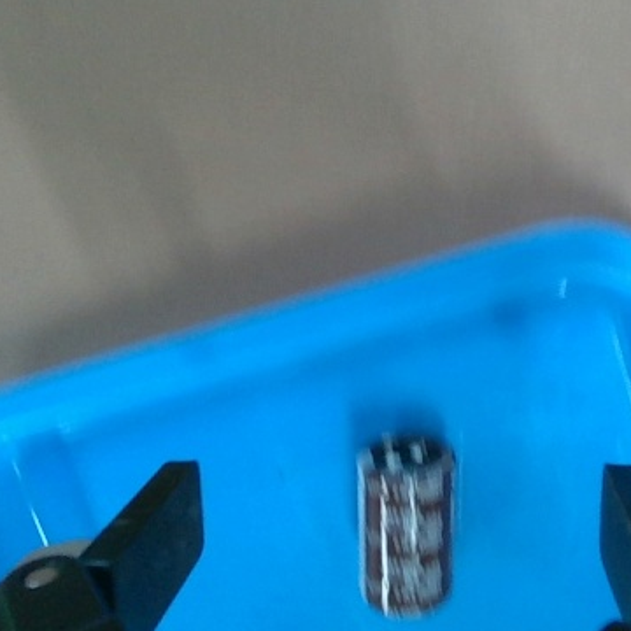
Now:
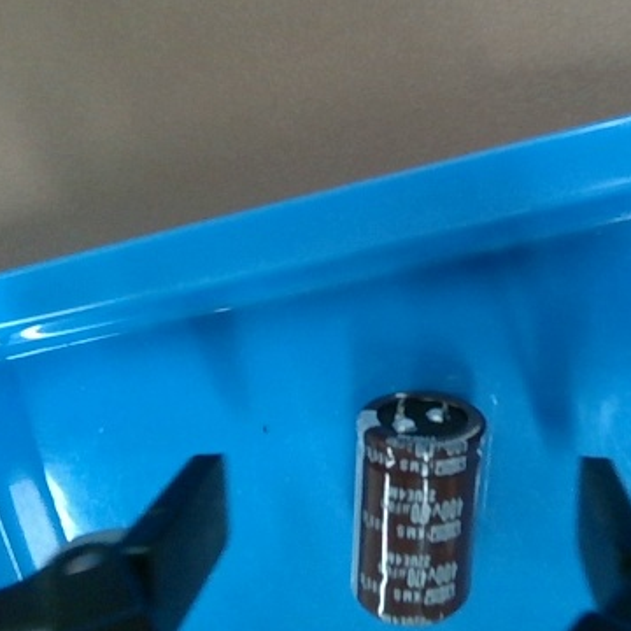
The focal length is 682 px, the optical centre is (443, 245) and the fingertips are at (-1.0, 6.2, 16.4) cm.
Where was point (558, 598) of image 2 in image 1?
[523, 587]
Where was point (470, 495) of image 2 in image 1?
[447, 512]
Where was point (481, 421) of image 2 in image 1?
[451, 453]
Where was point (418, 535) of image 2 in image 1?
[410, 547]
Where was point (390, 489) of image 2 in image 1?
[386, 512]
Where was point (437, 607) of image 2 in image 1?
[428, 600]
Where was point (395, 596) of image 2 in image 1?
[395, 596]
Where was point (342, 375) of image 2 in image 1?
[342, 426]
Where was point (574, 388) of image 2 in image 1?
[521, 426]
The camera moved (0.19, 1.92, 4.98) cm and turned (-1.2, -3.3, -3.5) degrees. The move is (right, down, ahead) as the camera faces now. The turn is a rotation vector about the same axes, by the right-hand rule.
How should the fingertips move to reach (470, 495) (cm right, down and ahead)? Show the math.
Match in image 1: (447, 512)
Lens distortion: small
With the camera's turn undone = (447, 512) rotated by (1.2, 3.3, 3.5) degrees = (470, 497)
Shift in y = 497 - 495 = 2 px, too small to triangulate
Depth ≈ 15.4 cm
Right of the camera = (x - centre x) × depth / focal length = (470 - 443) × 15.4 / 682 = 0.6 cm
Down from the camera = (y - centre y) × depth / focal length = (495 - 245) × 15.4 / 682 = 5.6 cm
From the fingertips = (right, down, depth) - fingertips = (0.6, 5.6, 15.4) - (-1.0, 6.2, 16.4) = (1.6, -0.6, -1.0) cm
Would closing now pinch that exact spot? yes
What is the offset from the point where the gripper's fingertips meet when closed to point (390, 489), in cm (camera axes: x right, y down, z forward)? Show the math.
Match in image 1: (386, 512)
Lens distortion: small
With the camera's turn undone = (386, 512) rotated by (1.2, 3.3, 3.5) degrees = (410, 492)
Shift in x = 410 - 390 = 20 px
Pixels from centre = 410 - 443 = -33 px
Depth = (focal length × move right - pixels from centre × move ahead) / shift = (682 × 0.19 - (-33) × 4.98) / 20 = (129.58 - (-164.34)) / 20 = 293.92 / 20 = 14.7 cm
Right of the camera = (x - centre x) × depth / focal length = (390 - 443) × 14.7 / 682 = -1.1 cm
Down from the camera = (y - centre y) × depth / focal length = (489 - 245) × 14.7 / 682 = 5.3 cm
From the fingertips = (right, down, depth) - fingertips = (-1.1, 5.3, 14.7) - (-1.0, 6.2, 16.4) = (-0.1, -0.9, -1.7) cm
Would closing now pinch that exact spot? maybe
